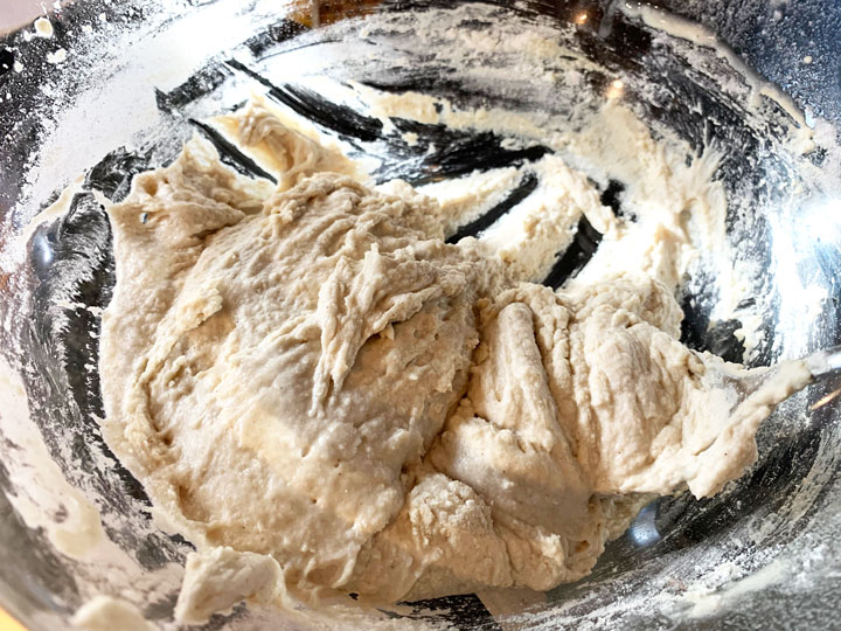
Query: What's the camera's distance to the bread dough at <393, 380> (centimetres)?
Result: 23.1 cm
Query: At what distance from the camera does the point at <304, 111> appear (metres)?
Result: 0.323 m
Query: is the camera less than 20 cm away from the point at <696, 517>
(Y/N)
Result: N
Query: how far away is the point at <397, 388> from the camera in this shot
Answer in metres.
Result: 0.230 m
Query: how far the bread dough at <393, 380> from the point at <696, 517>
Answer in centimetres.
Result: 10.8 cm
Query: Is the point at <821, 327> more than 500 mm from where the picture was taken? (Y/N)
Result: N
